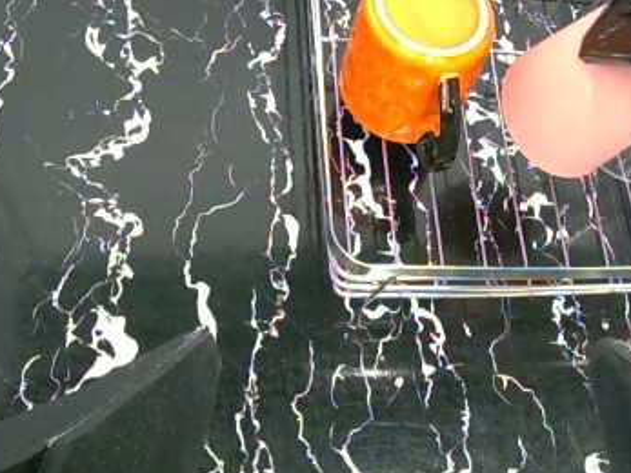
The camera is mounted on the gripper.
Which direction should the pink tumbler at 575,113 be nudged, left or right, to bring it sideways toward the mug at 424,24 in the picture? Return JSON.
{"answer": "left"}
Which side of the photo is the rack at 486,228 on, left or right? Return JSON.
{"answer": "right"}
